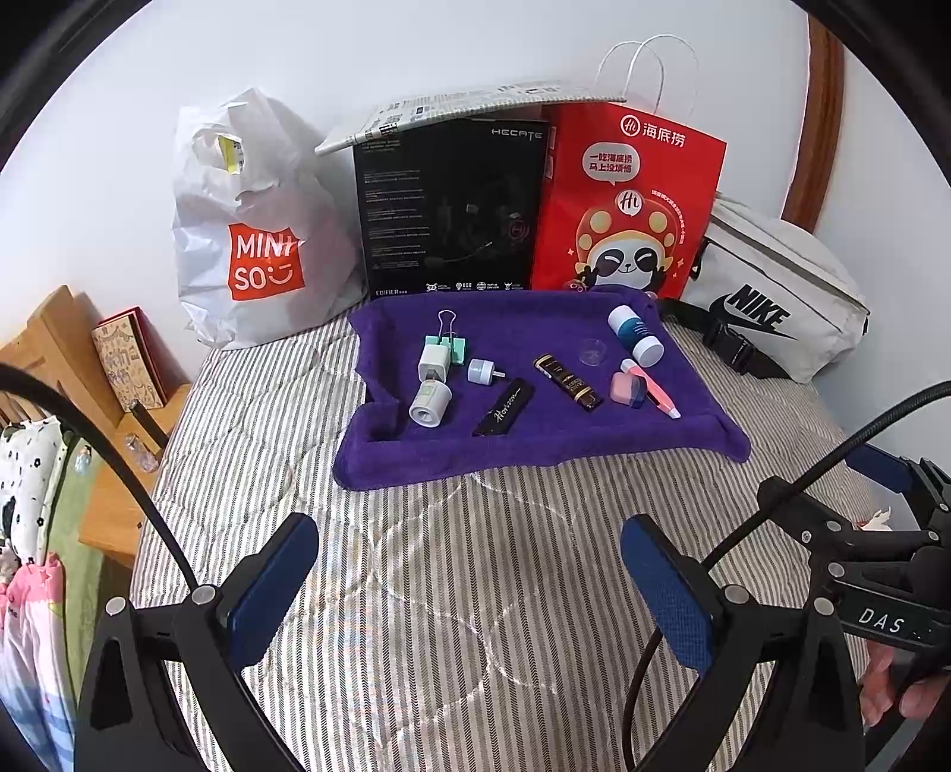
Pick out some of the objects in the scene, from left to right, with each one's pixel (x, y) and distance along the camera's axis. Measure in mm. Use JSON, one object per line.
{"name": "white plastic bag", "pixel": [264, 253], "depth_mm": 297}
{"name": "purple towel", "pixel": [381, 446], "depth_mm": 265}
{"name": "white cylindrical container", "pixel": [430, 404], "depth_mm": 301}
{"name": "white power adapter", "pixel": [434, 362], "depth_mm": 334}
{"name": "green binder clip", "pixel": [446, 337], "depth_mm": 401}
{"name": "black cardboard box", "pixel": [452, 205], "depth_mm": 361}
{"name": "brown chocolate bar", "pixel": [581, 392], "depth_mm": 337}
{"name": "red paper bag", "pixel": [628, 193], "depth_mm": 343}
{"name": "white cylindrical container", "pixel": [631, 330], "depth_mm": 374}

